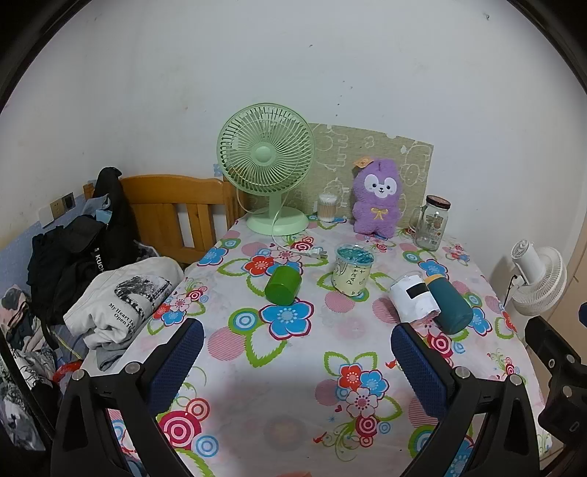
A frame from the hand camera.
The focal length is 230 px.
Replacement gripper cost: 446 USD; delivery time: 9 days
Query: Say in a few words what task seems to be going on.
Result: Possibly picking up or sorting tabletop items
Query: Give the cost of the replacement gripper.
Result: The replacement gripper costs 446 USD.
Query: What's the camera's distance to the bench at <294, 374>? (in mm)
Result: approximately 262 millimetres
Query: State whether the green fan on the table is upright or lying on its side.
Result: The green fan is standing upright.
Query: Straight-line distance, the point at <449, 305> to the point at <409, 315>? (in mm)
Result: approximately 83 millimetres
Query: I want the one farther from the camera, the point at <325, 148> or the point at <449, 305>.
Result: the point at <325, 148>
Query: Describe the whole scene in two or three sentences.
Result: A table with a colourful floral cover stands against a pale wall, with a green fan, a purple plush toy, a glass jar and several small containers on it. To the left, clothes and a dark bag are piled by a wooden backrest, and a white fan is at the right. Dark gripper fingers reach in from the bottom corners.
